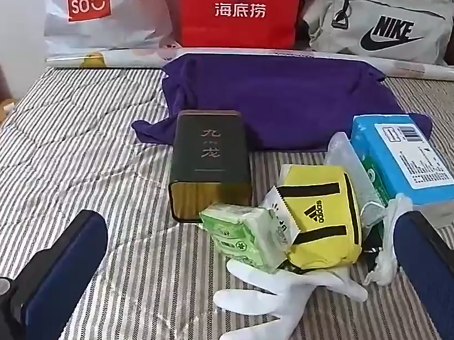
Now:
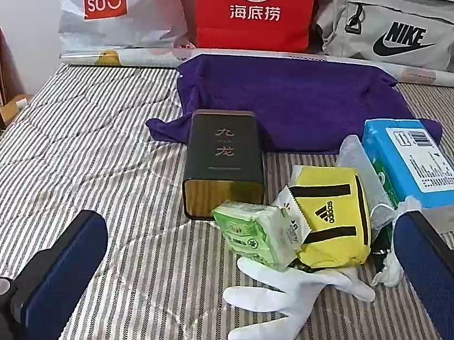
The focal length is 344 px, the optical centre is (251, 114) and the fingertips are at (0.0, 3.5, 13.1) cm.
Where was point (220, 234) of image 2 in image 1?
[209, 236]
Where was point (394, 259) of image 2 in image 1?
[389, 258]
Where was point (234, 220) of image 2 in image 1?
[222, 223]
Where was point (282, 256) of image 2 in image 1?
[271, 258]
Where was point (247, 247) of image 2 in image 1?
[236, 250]
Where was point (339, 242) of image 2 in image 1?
[329, 242]
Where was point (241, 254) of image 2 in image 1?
[230, 256]
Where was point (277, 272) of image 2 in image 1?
[267, 274]
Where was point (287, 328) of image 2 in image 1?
[279, 330]
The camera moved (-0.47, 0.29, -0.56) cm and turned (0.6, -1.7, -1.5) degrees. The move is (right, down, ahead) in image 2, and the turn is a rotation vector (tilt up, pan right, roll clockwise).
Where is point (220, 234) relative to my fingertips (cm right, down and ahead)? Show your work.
Same point in image 1: (209, 236)
Lens distortion: small
With the camera's turn undone = (209, 236) rotated by (-0.6, 1.7, 1.5) degrees = (216, 239)
Disparity in y = 239 - 234 = 5 px, too small to triangulate
Estimated depth: about 33.8 cm
Right of the camera: about -3.2 cm
Down from the camera: about 12.4 cm
Offset = (right, down, depth) - fingertips = (-3.2, 12.4, 33.8) - (0.0, 3.5, 13.1) = (-3.2, 8.9, 20.7) cm
Between the fingers? no
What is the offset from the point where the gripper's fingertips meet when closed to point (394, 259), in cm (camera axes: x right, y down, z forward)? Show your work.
Same point in image 1: (389, 258)
Lens distortion: too large to triangulate
Estimated depth: about 28.9 cm
Right of the camera: about 13.7 cm
Down from the camera: about 14.0 cm
Offset = (right, down, depth) - fingertips = (13.7, 14.0, 28.9) - (0.0, 3.5, 13.1) = (13.7, 10.5, 15.8) cm
Between the fingers? no
